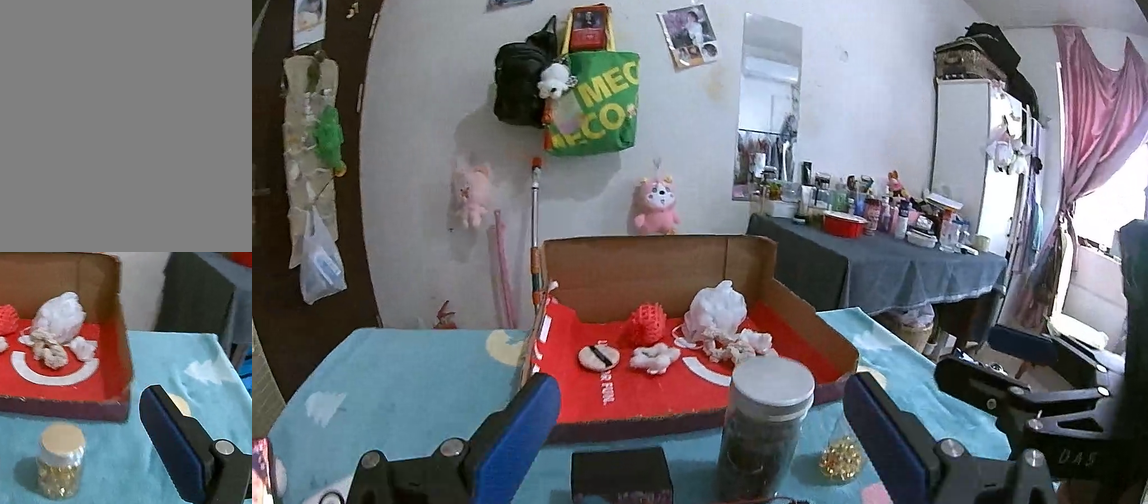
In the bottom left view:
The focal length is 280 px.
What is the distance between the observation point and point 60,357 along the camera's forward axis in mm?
402

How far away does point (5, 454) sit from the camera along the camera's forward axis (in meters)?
0.285

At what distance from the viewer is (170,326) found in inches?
54.25

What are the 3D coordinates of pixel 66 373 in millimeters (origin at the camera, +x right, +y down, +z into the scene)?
(-87, -7, 409)

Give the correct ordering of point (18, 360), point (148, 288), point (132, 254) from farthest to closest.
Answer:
point (148, 288) → point (132, 254) → point (18, 360)

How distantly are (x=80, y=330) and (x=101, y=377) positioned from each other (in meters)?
0.111

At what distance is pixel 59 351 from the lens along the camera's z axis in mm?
403

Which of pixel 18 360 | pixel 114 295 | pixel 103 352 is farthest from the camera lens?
pixel 114 295

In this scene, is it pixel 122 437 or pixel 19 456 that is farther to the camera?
pixel 122 437

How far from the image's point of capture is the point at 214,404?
403 mm

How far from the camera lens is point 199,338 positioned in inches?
21.76

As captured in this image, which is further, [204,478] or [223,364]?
[223,364]

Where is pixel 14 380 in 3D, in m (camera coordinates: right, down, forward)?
(-0.155, 0.006, 0.375)

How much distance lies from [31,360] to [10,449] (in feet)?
0.560

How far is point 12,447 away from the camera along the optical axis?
0.961ft

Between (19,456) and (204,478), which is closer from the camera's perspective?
(204,478)

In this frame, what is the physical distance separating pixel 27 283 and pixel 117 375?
24.9cm

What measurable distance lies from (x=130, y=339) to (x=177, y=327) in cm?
80.3

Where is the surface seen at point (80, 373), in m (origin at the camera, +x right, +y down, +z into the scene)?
(-0.067, -0.007, 0.415)

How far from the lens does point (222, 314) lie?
83.3 centimetres

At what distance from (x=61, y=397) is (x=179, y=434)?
0.294 meters

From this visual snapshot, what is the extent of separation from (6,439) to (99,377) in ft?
0.546

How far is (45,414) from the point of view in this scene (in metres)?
0.334
